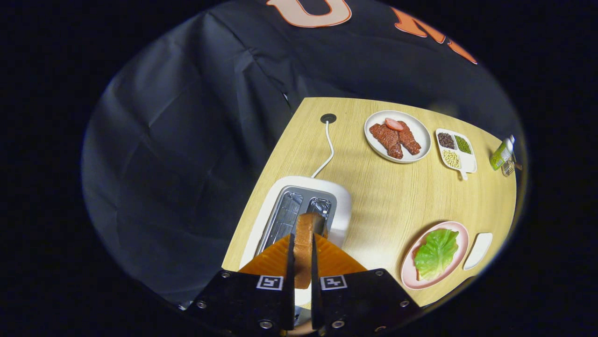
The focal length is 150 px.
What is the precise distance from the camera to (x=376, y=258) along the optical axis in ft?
0.85

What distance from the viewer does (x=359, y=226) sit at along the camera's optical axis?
308 mm

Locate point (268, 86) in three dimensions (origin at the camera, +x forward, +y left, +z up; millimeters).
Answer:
(680, 185, 543)

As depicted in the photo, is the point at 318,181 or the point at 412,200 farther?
the point at 412,200

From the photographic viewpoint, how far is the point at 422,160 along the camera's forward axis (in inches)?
12.83

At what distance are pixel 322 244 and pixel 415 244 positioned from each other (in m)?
0.26

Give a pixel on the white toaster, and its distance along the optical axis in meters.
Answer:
(343, 206), 0.176 meters

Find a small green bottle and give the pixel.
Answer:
(501, 154)

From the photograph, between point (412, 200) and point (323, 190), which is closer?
point (323, 190)

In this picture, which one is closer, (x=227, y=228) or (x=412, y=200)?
(x=412, y=200)

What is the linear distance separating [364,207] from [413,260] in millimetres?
195

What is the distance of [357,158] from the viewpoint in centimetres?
39.5

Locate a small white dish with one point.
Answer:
[477, 250]

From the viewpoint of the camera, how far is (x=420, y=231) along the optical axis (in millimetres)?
249

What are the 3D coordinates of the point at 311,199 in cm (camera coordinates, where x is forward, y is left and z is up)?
(19.4, -1.1, -3.7)

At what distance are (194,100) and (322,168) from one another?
2.012ft

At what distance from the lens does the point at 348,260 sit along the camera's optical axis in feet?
0.29

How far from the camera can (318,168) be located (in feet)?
1.36

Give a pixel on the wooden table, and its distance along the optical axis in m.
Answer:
[387,196], 0.320 m

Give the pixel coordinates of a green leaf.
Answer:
[437, 252]

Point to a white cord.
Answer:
(332, 151)

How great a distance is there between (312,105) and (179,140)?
1.852 ft

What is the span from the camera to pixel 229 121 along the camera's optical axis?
2.243 ft
